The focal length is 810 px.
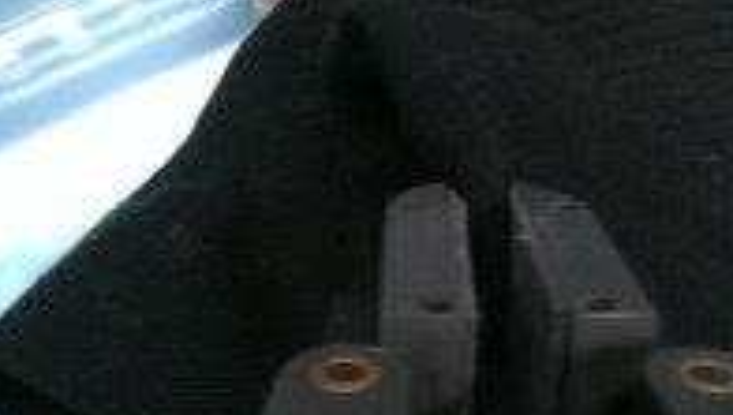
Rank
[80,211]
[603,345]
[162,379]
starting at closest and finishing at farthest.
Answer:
[603,345]
[162,379]
[80,211]

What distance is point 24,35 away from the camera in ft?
0.533

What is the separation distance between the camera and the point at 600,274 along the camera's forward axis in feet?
0.280

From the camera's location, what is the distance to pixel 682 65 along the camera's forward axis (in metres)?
0.128

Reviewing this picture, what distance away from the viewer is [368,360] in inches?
3.01

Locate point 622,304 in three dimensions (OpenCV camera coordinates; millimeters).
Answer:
(26, 10, 79)

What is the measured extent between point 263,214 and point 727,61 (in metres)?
0.078

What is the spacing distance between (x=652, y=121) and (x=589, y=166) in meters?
0.014

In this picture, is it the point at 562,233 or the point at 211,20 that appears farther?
the point at 211,20

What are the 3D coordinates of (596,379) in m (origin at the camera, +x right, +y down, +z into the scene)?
(0.023, 0.017, 0.078)

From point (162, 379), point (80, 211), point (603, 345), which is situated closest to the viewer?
point (603, 345)

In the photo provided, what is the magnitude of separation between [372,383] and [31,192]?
0.108 m

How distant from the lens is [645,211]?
11.2 cm

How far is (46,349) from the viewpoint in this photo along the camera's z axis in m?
0.107

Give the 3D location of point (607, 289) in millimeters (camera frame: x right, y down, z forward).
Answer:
(25, 9, 82)

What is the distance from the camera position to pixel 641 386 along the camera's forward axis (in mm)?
73

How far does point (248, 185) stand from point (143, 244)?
0.017 metres

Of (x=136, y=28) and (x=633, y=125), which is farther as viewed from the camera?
(x=136, y=28)

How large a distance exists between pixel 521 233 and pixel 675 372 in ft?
0.094

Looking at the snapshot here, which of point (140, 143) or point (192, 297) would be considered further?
point (140, 143)

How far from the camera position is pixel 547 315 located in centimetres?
8.2

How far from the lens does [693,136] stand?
12.2 cm

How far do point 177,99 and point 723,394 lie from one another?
0.400 feet
